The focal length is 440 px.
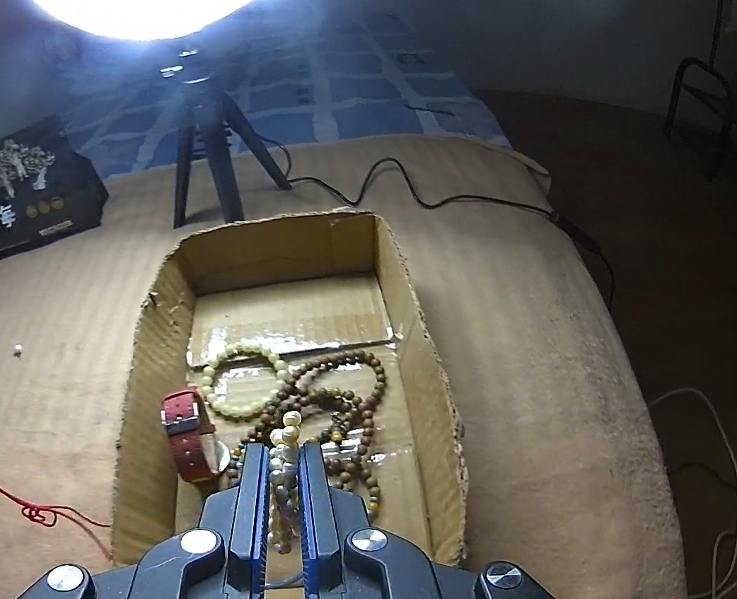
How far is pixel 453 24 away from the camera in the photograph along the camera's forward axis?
1353 millimetres

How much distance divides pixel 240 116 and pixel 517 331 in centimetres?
30.8

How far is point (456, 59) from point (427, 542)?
1659 mm

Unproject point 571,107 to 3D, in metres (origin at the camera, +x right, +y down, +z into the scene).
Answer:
(0.829, -0.755, 1.469)

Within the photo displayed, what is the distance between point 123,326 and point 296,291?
0.519 feet

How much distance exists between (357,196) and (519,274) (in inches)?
7.33

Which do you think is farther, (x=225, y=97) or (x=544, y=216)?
(x=544, y=216)

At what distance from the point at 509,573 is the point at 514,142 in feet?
4.487

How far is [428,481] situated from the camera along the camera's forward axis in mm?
238

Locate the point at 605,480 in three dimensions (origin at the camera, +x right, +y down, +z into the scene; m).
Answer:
(0.168, 0.115, 0.248)

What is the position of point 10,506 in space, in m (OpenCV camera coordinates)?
(-0.266, 0.154, 0.218)

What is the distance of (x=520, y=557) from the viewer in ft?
0.711

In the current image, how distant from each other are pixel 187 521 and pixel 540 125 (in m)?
1.518

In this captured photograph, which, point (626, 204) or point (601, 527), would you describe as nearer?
point (601, 527)

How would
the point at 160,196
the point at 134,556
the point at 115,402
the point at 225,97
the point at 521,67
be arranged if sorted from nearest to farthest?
the point at 134,556 < the point at 115,402 < the point at 225,97 < the point at 160,196 < the point at 521,67

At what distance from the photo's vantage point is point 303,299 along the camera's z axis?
346mm

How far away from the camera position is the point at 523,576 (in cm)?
6.6

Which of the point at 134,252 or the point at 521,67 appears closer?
the point at 134,252

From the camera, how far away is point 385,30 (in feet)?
3.484

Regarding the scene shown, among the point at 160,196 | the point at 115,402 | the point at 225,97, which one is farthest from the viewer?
the point at 160,196

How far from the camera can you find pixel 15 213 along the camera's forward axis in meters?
0.397

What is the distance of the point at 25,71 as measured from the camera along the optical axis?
2.437 ft

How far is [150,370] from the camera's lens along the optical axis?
254 mm
